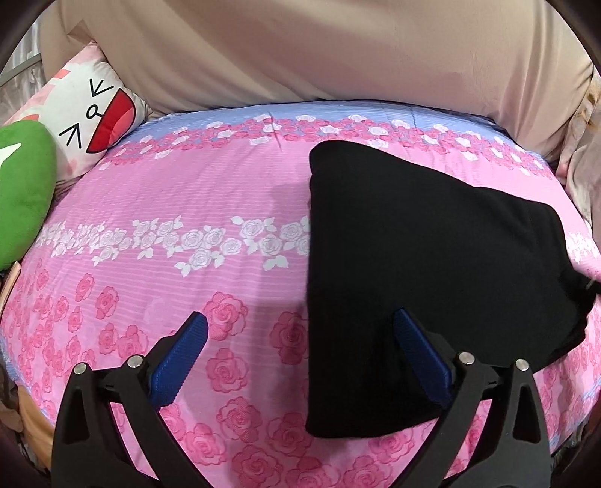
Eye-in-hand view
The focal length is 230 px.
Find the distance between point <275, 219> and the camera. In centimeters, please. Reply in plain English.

The distance between the lens and point <275, 219> is 22.5 centimeters.

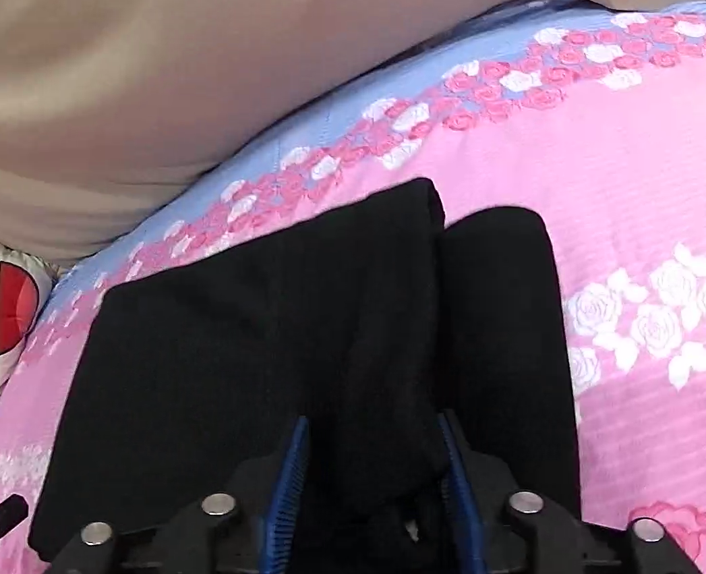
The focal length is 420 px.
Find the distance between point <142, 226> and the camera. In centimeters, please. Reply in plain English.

The distance between the lens and point <142, 226> is 55.3 centimeters.

